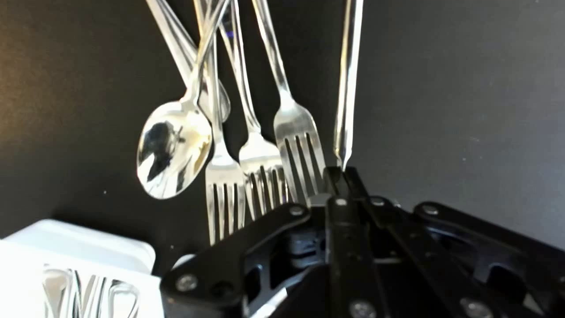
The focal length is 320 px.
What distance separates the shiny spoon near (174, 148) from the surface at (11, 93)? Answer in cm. 9.5 centimetres
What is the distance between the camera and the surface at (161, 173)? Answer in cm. 19.7 centimetres
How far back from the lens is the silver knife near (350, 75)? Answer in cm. 18.2 centimetres
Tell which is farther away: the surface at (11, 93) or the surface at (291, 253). the surface at (11, 93)
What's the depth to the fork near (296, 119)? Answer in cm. 19.2 centimetres
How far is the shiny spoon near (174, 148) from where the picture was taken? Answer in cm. 19.1 centimetres
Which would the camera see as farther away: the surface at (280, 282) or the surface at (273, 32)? the surface at (273, 32)
